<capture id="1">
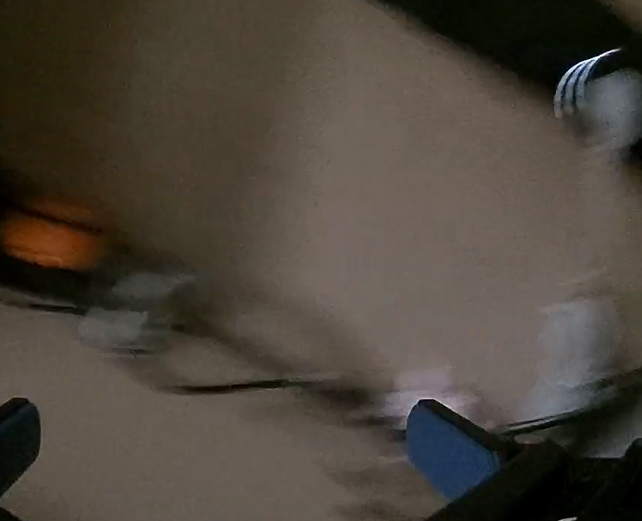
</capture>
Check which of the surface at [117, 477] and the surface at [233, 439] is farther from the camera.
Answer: the surface at [233, 439]
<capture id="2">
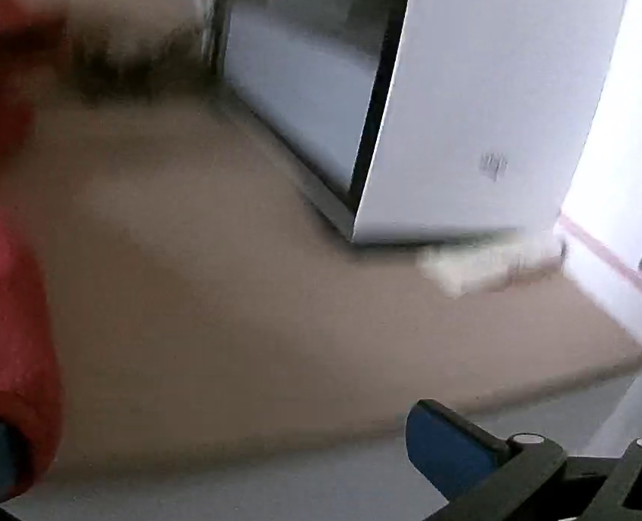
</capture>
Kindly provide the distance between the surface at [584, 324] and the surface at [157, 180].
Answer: 34.9 cm
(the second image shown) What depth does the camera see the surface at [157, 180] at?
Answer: 43.5 cm
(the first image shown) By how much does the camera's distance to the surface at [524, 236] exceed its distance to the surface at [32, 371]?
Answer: 6.2 cm
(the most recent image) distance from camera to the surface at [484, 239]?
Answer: 42.7 cm
